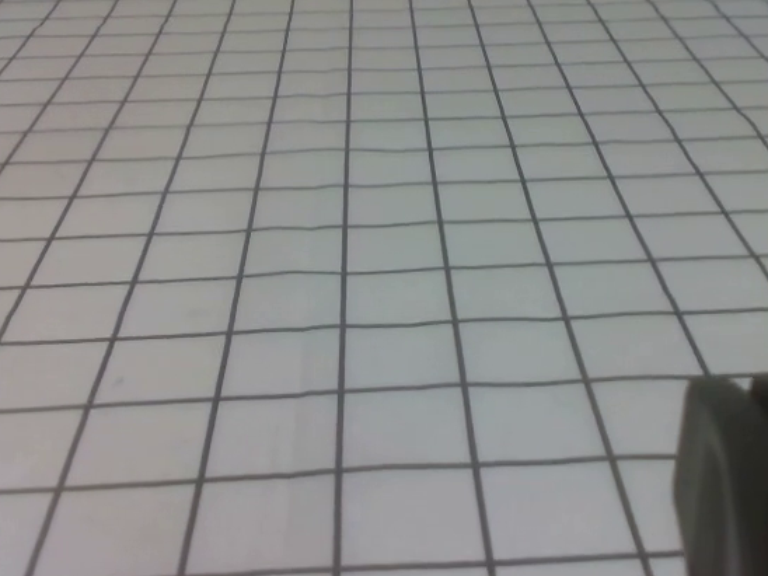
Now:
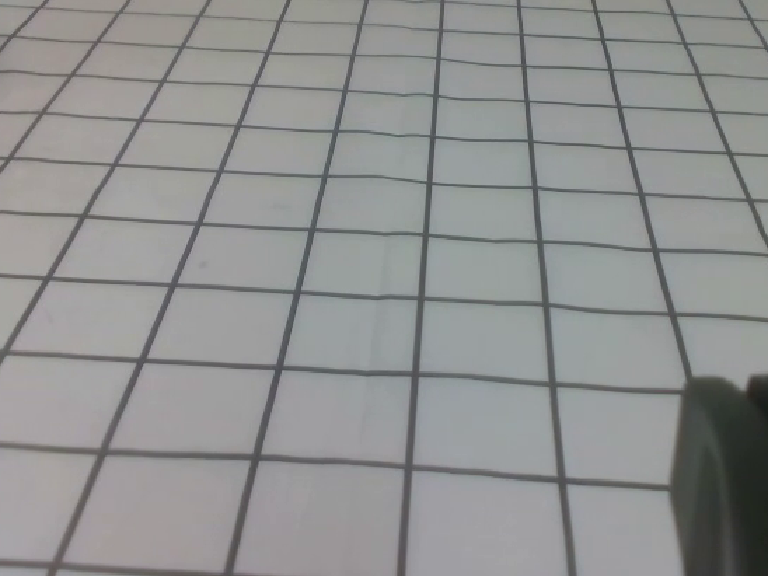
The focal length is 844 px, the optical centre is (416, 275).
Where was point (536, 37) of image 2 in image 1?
[440, 120]
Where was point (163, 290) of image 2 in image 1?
[78, 412]
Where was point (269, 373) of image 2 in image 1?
[190, 487]
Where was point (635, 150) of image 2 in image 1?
[541, 221]
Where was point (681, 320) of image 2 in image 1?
[595, 385]
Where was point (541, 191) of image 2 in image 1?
[453, 270]
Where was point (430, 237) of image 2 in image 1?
[348, 328]
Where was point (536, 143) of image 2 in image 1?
[445, 223]
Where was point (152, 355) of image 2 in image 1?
[68, 481]
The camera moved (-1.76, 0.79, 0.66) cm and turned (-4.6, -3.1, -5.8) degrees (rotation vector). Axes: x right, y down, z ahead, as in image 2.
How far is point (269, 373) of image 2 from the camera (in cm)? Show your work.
Match in image 1: (190, 487)
Lens distortion: small
Without the rotation = (190, 487) rotated by (4.6, 3.1, 5.8) degrees = (225, 393)
Disparity in x = 225 − 269 = -44 px
Pixels from centre = 225 − 416 = -191 px
Depth = (focal length × move right − pixels from centre × move ahead) ÷ disparity = (844 × (-1.76) − (-191) × 0.66) ÷ (-44) = (-1485.44 − (-126.06)) ÷ (-44) = -1359.38 ÷ (-44) = 30.9 cm
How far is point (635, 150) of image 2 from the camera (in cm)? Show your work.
Match in image 1: (541, 221)
Lens distortion: small
Without the rotation = (541, 221) rotated by (4.6, 3.1, 5.8) degrees = (598, 167)
Disparity in x = 598 − 635 = -37 px
Pixels from centre = 598 − 416 = 182 px
Depth = (focal length × move right − pixels from centre × move ahead) ÷ disparity = (844 × (-1.76) − 182 × 0.66) ÷ (-37) = (-1485.44 − 120.12) ÷ (-37) = -1605.56 ÷ (-37) = 43.4 cm
